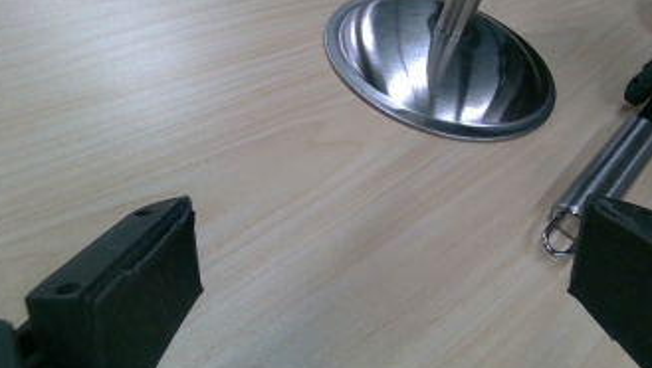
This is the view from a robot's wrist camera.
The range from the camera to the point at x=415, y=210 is 18.9 centimeters.
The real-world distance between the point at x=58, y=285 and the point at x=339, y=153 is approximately 15.1 centimeters.
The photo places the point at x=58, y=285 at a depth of 6.2 centimeters.
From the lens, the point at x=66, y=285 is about 6.2 centimeters away.
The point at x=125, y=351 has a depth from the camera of 6.8 centimeters.
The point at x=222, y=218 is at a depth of 17.1 centimeters.
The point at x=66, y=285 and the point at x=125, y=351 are 1.4 centimeters apart.
